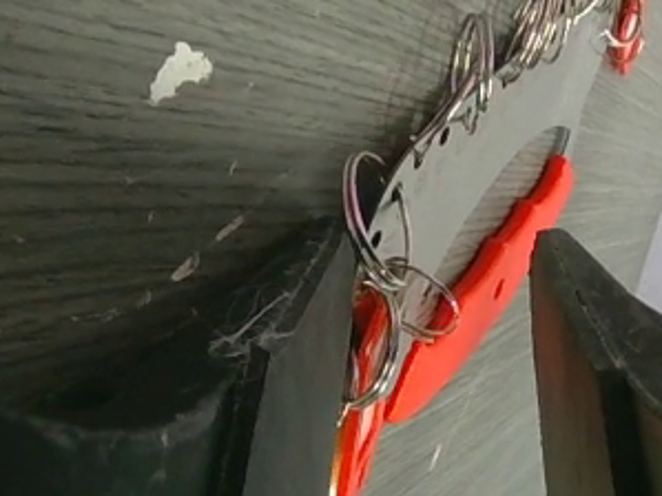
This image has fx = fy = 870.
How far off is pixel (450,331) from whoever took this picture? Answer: It's about 214 mm away.
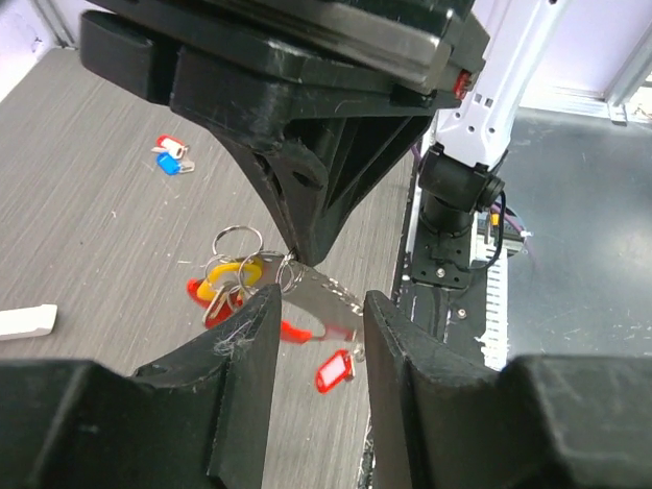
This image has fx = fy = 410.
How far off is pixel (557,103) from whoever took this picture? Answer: It's about 657 mm away.
